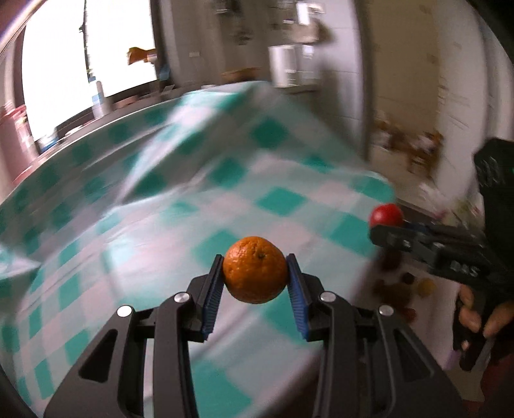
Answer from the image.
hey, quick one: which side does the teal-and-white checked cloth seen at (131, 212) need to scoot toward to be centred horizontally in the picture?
right
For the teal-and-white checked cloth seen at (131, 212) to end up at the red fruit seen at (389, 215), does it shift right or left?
right
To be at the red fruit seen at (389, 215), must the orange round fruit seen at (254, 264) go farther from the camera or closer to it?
farther
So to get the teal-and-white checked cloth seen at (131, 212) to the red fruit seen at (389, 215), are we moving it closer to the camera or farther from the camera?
closer
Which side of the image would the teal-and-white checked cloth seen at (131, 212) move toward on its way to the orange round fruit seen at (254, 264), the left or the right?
right
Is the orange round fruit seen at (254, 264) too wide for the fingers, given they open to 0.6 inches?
yep
